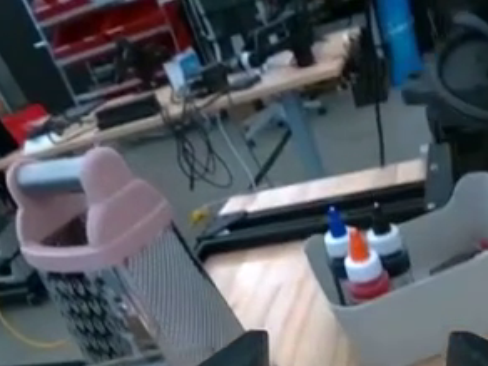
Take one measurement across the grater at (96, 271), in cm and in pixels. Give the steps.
Actual size ≈ 11.0 cm
Endpoints: (53, 298), (172, 224)
Size in pixels = √((172 - 53)² + (298 - 224)²) = 140 px
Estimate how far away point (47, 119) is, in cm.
245.5
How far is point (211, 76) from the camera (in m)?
2.120
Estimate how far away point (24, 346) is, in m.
2.485
